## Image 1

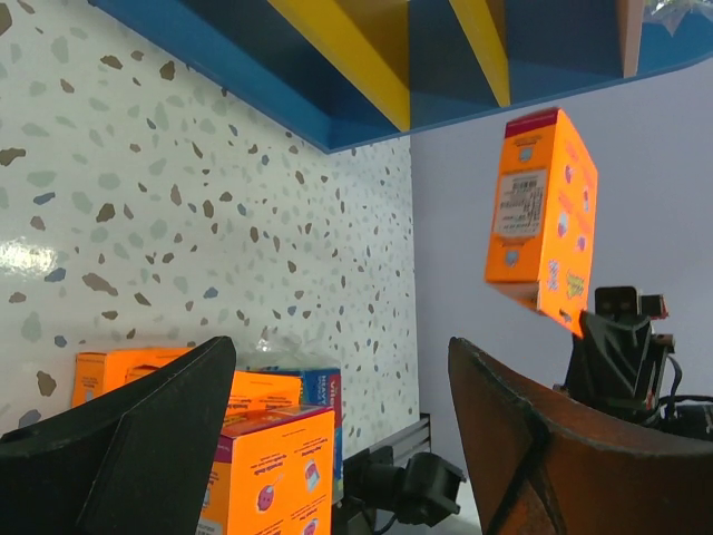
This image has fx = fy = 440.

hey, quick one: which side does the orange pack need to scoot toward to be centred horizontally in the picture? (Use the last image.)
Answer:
Left
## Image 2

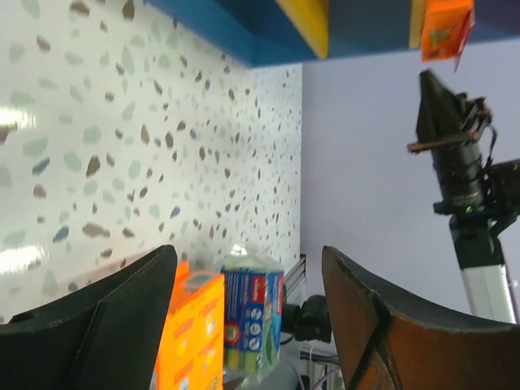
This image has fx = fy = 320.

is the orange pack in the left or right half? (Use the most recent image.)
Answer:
Right
